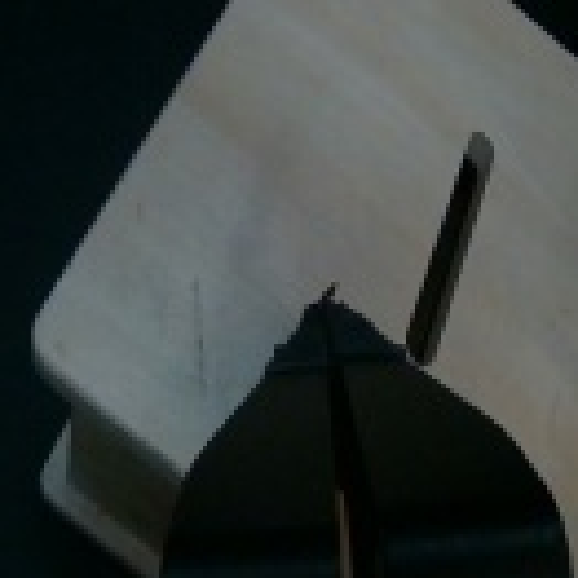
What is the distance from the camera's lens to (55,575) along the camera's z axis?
0.774 ft

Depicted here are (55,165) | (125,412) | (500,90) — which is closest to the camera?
(125,412)

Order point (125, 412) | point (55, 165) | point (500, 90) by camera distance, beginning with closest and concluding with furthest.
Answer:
point (125, 412) < point (500, 90) < point (55, 165)

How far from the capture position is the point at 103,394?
0.13 metres

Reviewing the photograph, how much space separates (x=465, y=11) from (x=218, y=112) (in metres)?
0.07

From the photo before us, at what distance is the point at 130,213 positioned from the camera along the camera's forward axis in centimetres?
13.7

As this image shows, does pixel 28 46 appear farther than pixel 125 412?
Yes

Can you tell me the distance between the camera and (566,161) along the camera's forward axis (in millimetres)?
174

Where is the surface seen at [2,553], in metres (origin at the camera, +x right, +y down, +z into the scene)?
(-0.094, 0.065, 0.233)

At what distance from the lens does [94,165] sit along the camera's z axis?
0.29 metres

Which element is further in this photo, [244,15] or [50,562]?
[50,562]

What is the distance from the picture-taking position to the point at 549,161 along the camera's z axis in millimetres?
172

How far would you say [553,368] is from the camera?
0.506 feet

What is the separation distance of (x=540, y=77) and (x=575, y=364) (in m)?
0.06

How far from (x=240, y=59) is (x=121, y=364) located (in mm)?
59

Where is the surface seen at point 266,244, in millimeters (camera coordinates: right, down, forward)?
(-4, -7, 143)

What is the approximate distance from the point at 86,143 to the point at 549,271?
0.20 m

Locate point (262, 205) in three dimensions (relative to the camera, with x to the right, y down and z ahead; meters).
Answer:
(-0.005, -0.013, 0.146)

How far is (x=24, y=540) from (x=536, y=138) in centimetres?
18.8

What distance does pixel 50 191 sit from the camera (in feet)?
0.91

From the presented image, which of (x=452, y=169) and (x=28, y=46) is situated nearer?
(x=452, y=169)

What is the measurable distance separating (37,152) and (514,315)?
20.2 centimetres

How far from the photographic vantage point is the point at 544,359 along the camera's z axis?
15.4 centimetres
